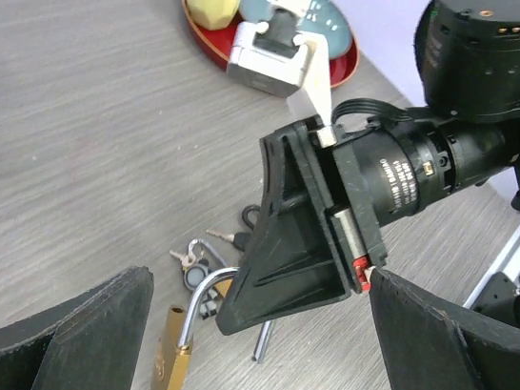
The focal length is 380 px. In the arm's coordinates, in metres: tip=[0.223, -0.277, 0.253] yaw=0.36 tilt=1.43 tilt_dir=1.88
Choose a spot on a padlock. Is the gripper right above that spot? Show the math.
Padlock: pixel (169, 367)
Going straight down, the gripper lands at: (179, 376)
Offset right in the picture ≈ -0.021 m
Offset up in the picture ≈ -0.015 m, after correcting for the viewing angle (in raw pixels, the point is above the landing spot)
Picture right, in the arm's axes = (cos(yaw), sin(yaw)) = (cos(0.36), sin(0.36)) = (0.936, 0.352)
Picture up, in the arm's axes = (-sin(yaw), cos(yaw)) = (-0.352, 0.936)
Move = offset right × picture right + offset up × picture up = -0.021 × (0.936, 0.352) + (-0.015) × (-0.352, 0.936) = (-0.014, -0.021) m
Target = tip + move = (0.223, -0.277) + (-0.014, -0.021) = (0.209, -0.298) m
Length of the move = √((-0.014)² + (-0.021)²) = 0.025 m
Lined up (within 0.02 m)? 0.025 ≥ 0.02, so no
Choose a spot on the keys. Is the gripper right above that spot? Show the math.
Keys: pixel (195, 265)
Going straight down, the gripper lands at: (179, 376)
Offset right in the picture ≈ 0.002 m
Offset up in the picture ≈ 0.101 m
Picture right, in the arm's axes = (cos(yaw), sin(yaw)) = (cos(0.36), sin(0.36)) = (0.936, 0.352)
Picture up, in the arm's axes = (-sin(yaw), cos(yaw)) = (-0.352, 0.936)
Move = offset right × picture right + offset up × picture up = 0.002 × (0.936, 0.352) + 0.101 × (-0.352, 0.936) = (-0.034, 0.095) m
Target = tip + move = (0.223, -0.277) + (-0.034, 0.095) = (0.189, -0.182) m
Length of the move = √((-0.034)² + 0.095²) = 0.101 m
Lined up (within 0.02 m)? 0.101 ≥ 0.02, so no
